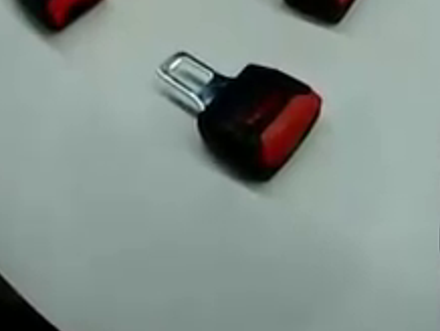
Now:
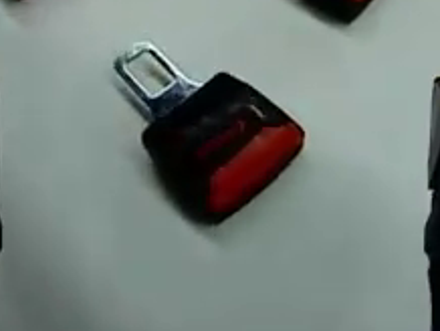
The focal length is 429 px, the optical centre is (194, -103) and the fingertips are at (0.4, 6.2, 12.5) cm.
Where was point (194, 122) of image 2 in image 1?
[239, 99]
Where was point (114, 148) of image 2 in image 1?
[167, 138]
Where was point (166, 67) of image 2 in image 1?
[204, 66]
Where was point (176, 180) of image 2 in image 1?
[227, 152]
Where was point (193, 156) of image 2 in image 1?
[242, 126]
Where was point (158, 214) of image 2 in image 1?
[214, 183]
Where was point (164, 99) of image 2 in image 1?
[206, 92]
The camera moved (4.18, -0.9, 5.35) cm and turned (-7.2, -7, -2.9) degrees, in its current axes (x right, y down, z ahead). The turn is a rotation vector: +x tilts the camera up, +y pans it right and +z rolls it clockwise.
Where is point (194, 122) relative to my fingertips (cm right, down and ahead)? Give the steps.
In image 1: (239, 99)
Lens distortion: significant, but it mostly cancels in the depth
Corrected for the turn = (239, 99) rotated by (7.2, 7, 2.9) degrees = (281, 43)
Shift in x = 281 − 194 = 87 px
Pixels from centre = 281 − 194 = 87 px
Depth = (focal length × move right − pixels from centre × move ahead) / shift = (429 × 4.18 − 87 × 5.35) / 87 = (1793.22 − 465.45) / 87 = 1327.77 / 87 = 15.3 cm
Right of the camera ≈ 0.0 cm
Down from the camera ≈ 8.9 cm
Offset = (right, down, depth) − fingertips = (0.0, 8.9, 15.3) − (0.4, 6.2, 12.5) = (-0.4, 2.7, 2.8) cm
Is that point where the fingertips would close? no
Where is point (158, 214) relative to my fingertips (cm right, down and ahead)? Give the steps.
In image 1: (214, 183)
Lens distortion: too large to triangulate
Depth ≈ 13.9 cm
Right of the camera ≈ -1.5 cm
Down from the camera ≈ 13.0 cm
Offset = (right, down, depth) − fingertips = (-1.5, 13.0, 13.9) − (0.4, 6.2, 12.5) = (-1.9, 6.8, 1.4) cm
Is that point where the fingertips would close? no
